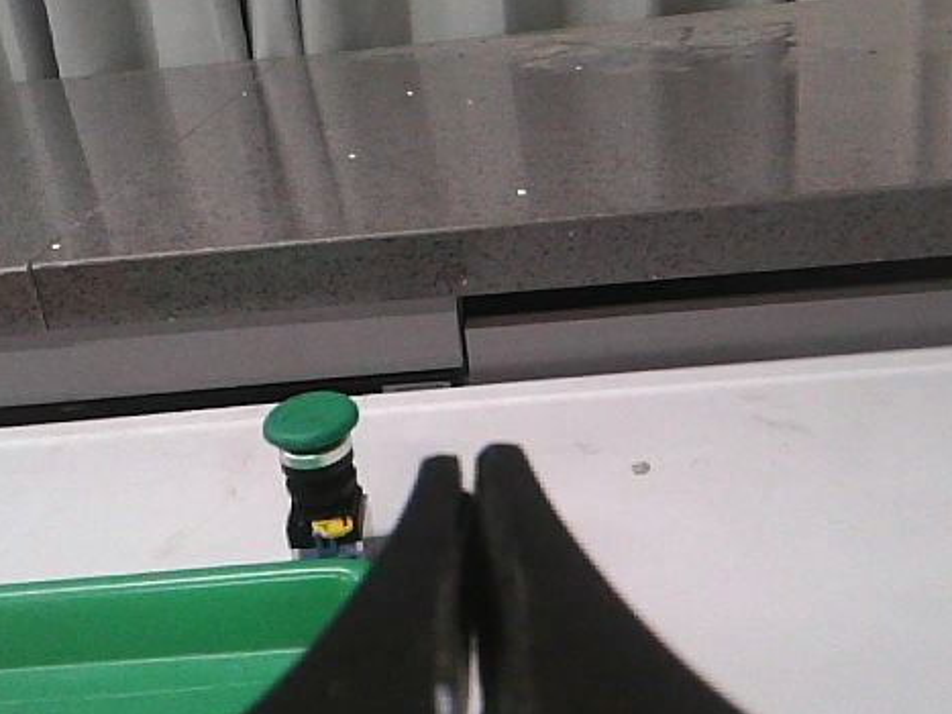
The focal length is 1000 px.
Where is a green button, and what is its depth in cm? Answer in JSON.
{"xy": [316, 474], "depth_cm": 39.5}
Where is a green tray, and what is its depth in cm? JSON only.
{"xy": [84, 619], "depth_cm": 39.3}
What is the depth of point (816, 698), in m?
0.342
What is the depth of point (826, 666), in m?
0.355
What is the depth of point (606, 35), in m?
1.030
